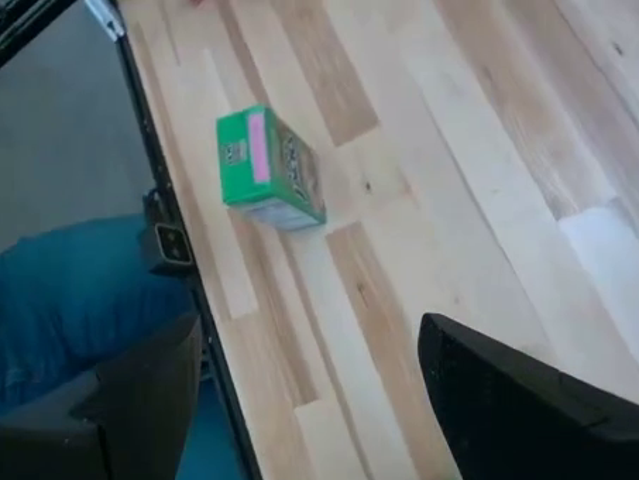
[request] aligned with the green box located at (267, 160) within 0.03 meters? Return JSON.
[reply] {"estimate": true}
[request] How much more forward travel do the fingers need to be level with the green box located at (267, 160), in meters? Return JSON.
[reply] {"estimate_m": 0.248}
